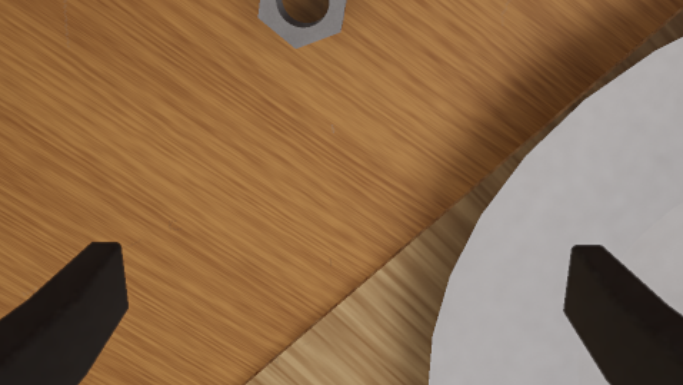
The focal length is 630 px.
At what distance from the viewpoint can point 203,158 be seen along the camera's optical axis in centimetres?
22.2

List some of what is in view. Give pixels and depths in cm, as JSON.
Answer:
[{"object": "nut", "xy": [276, 6], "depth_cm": 18.9}]

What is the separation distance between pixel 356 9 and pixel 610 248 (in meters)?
0.12

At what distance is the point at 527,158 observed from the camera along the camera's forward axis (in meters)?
0.19

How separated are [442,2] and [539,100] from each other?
0.05 metres

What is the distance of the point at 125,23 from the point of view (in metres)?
0.21

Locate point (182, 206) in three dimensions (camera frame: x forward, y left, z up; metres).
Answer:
(0.229, 0.058, -0.005)

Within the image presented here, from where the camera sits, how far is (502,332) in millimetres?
224

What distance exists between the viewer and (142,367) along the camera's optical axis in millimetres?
255

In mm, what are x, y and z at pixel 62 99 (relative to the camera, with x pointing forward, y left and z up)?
(217, 97, 32)

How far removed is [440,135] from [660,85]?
0.224 ft

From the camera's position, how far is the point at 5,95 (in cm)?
21.7

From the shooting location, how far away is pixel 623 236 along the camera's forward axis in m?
0.22

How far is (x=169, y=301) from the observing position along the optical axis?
24.4cm
